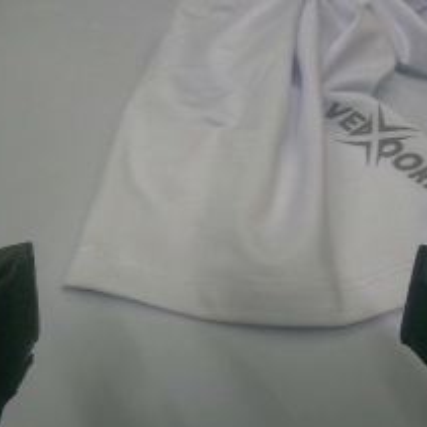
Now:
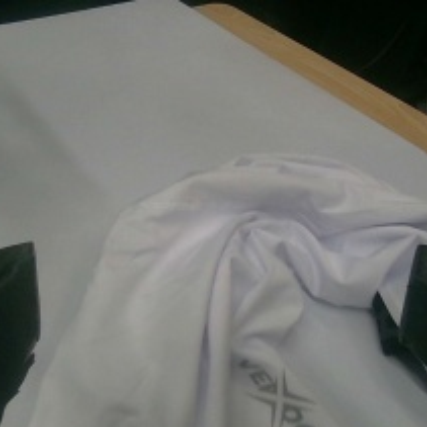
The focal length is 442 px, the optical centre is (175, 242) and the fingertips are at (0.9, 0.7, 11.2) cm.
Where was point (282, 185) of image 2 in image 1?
out of view
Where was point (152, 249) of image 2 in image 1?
[231, 6]
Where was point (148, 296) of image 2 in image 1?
[228, 45]
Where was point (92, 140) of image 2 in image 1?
out of view
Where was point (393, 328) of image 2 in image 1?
out of view
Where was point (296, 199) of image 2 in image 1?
out of view
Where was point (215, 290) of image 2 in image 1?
[302, 24]
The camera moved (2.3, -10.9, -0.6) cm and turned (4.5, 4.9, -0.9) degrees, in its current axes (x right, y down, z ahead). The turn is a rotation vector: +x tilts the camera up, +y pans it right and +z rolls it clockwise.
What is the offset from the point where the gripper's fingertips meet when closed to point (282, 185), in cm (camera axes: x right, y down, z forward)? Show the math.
Same point in image 1: out of view, so can't triangulate
Depth ≈ 26.7 cm
Right of the camera = (x − centre x) × depth ÷ focal length = (282 − 175) × 26.7 ÷ 442 = 6.5 cm
Down from the camera = (y − centre y) × depth ÷ focal length = (185 − 242) × 26.7 ÷ 442 = -3.4 cm
From the fingertips = (right, down, depth) − fingertips = (6.5, -3.4, 26.7) − (0.9, 0.7, 11.2) = (5.6, -4.1, 15.5) cm
Would closing now pinch that exact spot? no
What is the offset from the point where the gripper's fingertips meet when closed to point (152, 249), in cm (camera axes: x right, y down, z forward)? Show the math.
Same point in image 1: (231, 6)
Lens distortion: small
With the camera's turn undone = (231, 6) rotated by (-4.5, -4.9, 0.9) degrees = (195, 51)
Parallax in y = 51 − 249 = -198 px
Pixels from centre = 51 − 242 = -191 px
Depth = (focal length × move down − pixels from centre × move ahead) ÷ parallax = (442 × (-10.9) − (-191) × (-0.6)) ÷ (-198) = (-4817.8 − 114.6) ÷ (-198) = -4932.4 ÷ (-198) = 24.9 cm
Right of the camera = (x − centre x) × depth ÷ focal length = (152 − 175) × 24.9 ÷ 442 = -1.3 cm
Down from the camera = (y − centre y) × depth ÷ focal length = (249 − 242) × 24.9 ÷ 442 = 0.4 cm
From the fingertips = (right, down, depth) − fingertips = (-1.3, 0.4, 24.9) − (0.9, 0.7, 11.2) = (-2.2, -0.3, 13.7) cm
Would closing now pinch that exact spot? no
